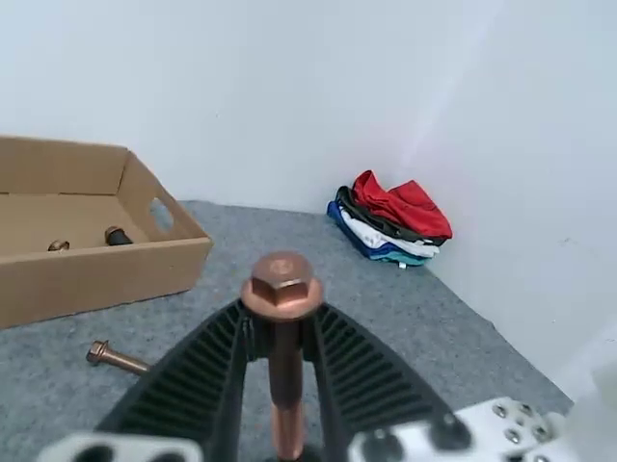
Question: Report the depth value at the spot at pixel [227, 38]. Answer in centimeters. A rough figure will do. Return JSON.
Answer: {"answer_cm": 52}

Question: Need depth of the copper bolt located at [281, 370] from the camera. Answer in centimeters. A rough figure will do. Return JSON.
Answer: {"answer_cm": 13}

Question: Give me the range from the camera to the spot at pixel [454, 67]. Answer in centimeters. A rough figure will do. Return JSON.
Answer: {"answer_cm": 78}

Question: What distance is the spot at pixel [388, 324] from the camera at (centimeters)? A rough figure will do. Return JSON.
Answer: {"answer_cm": 58}

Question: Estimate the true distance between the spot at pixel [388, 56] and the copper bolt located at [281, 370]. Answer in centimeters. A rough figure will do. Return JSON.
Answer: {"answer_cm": 64}

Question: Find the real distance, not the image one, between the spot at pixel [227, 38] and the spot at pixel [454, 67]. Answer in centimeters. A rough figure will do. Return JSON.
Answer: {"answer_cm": 44}

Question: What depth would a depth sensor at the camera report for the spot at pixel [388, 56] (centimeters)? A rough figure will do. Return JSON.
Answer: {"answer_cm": 68}

